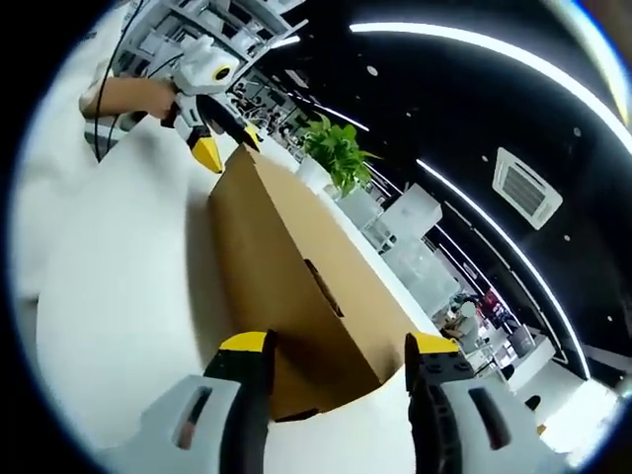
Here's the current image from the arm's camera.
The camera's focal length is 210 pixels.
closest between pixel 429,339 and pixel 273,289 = pixel 429,339
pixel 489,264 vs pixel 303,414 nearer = pixel 303,414
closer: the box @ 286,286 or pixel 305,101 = box @ 286,286
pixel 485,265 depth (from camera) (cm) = 457.4
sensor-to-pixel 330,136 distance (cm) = 73.7
